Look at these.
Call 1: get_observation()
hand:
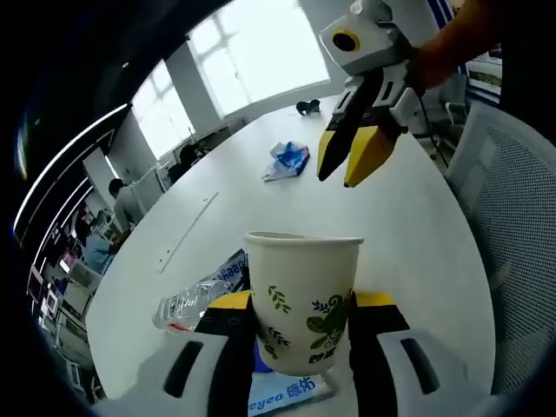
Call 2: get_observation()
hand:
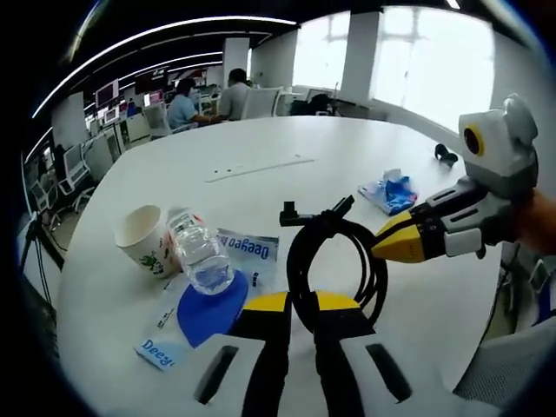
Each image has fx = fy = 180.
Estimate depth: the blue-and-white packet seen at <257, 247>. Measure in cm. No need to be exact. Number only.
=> 23
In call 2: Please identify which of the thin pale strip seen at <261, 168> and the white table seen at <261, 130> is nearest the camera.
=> thin pale strip
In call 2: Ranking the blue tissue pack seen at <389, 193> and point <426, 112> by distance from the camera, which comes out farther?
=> point <426, 112>
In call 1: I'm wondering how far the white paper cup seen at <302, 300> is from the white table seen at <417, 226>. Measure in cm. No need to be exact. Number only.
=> 22
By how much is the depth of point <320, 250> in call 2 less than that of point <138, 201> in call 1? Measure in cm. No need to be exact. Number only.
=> 94
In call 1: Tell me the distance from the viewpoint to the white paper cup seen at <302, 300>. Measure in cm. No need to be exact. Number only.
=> 7
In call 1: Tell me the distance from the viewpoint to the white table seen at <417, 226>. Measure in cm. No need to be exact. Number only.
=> 21
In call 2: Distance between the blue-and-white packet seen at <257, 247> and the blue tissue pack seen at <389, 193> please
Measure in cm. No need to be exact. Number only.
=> 29
